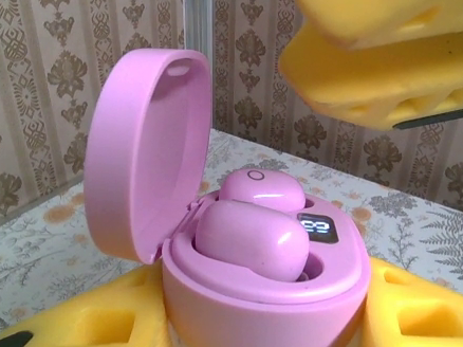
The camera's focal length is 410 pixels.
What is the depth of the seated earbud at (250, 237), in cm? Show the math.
Actual span ≈ 2.0 cm
Edge pixels: (198, 220), (308, 256)
Span in the image = √((308 - 198)² + (256 - 220)²) = 116 px
Depth = focal length · actual span / span in the image = 410 · 2.0 / 116 = 7.1 cm
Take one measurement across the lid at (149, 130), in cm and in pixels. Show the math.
Actual span ≈ 3.5 cm
Edge pixels: (128, 258), (163, 50)
Span in the image = √((163 - 128)² + (258 - 50)²) = 211 px
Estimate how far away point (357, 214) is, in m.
0.607
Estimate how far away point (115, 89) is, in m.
0.062
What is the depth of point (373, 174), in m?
0.753
